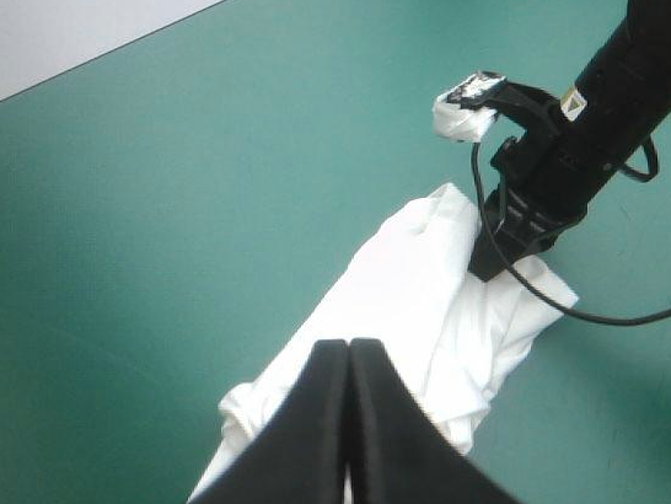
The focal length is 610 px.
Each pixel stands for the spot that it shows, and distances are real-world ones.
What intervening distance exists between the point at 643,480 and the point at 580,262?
16.3 centimetres

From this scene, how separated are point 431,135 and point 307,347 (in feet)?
0.736

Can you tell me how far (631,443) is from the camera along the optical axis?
1.434 feet

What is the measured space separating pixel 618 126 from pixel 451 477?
0.303 meters

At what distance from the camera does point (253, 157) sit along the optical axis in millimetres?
537

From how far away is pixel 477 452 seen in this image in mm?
435

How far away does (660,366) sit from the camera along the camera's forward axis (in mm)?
458

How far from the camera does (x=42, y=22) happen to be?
556mm

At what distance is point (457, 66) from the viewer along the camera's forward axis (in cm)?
57.6

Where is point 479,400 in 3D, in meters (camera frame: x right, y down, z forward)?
(0.101, 0.103, 0.429)

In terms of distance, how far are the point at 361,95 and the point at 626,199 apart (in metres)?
0.250

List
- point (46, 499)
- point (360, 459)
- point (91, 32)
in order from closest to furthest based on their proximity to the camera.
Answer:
point (360, 459), point (46, 499), point (91, 32)

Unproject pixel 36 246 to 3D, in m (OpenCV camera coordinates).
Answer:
(-0.244, -0.005, 0.504)

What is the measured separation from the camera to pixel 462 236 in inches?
18.16

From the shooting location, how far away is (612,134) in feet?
1.083

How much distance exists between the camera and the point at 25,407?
0.453 m

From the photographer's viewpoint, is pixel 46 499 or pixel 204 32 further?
pixel 204 32

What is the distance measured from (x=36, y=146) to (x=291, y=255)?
25.2 centimetres

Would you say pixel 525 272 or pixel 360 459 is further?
pixel 525 272

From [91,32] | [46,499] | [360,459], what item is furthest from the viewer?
[91,32]

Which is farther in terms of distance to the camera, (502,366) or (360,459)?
(502,366)

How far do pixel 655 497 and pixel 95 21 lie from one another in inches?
24.03

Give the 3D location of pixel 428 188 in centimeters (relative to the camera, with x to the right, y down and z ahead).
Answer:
(8.0, -5.5, 52.2)
